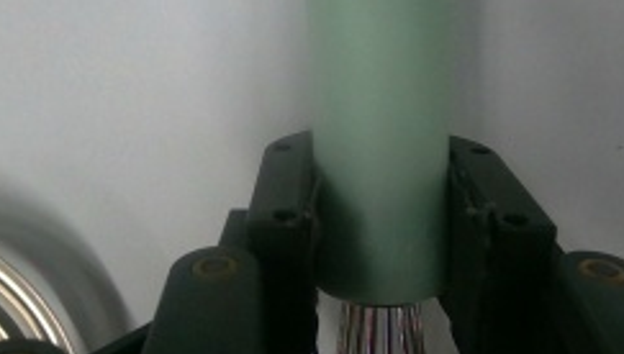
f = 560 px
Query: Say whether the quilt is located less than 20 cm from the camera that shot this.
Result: quilt not visible
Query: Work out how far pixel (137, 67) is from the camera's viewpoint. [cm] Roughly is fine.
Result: 11
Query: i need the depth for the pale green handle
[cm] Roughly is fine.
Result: 8
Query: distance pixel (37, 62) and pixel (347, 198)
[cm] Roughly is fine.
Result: 7
